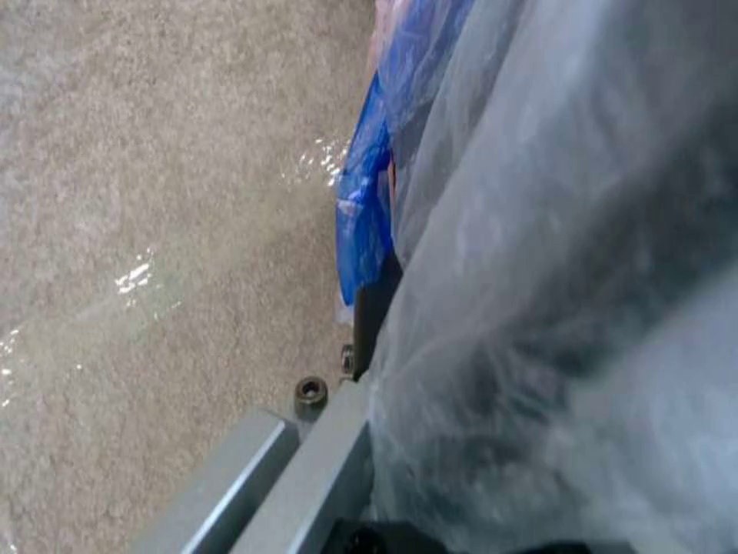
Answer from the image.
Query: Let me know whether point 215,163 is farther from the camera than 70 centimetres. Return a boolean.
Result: False
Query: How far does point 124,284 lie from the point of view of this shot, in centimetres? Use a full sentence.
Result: Relative to the camera, point 124,284 sits at a depth of 27.9 centimetres.
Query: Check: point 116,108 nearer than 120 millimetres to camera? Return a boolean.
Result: False
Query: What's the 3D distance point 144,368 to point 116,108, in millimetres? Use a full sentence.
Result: A string stretched from point 144,368 to point 116,108 would measure 163 millimetres.
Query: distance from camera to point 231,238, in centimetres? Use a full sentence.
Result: The estimated depth of point 231,238 from the camera is 29.5 centimetres.
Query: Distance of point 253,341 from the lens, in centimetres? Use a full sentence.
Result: The depth of point 253,341 is 28.4 centimetres.
